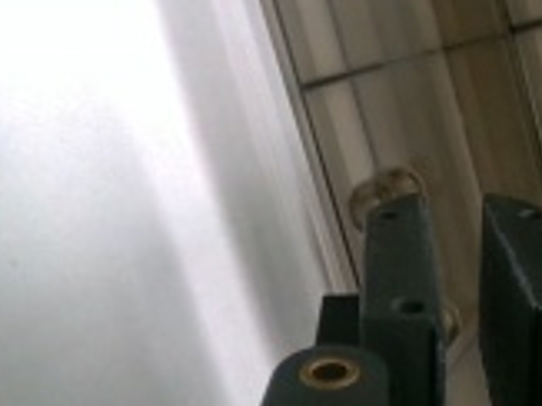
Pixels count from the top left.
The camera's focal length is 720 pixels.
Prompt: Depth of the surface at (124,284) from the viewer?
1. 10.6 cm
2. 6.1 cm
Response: 1

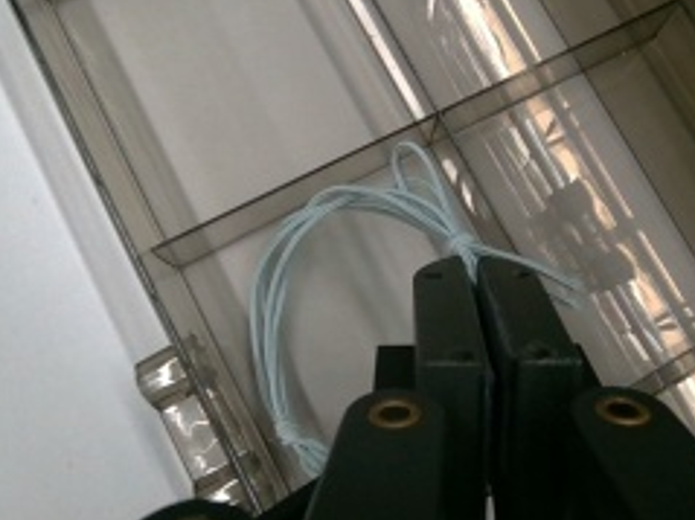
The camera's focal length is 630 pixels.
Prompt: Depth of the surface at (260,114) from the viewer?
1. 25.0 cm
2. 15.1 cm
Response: 2

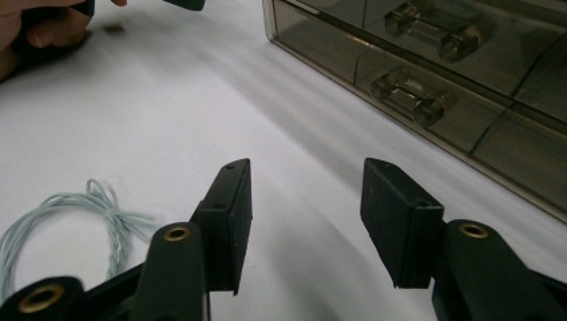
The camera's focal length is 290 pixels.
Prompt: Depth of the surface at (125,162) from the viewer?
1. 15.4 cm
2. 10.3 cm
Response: 1

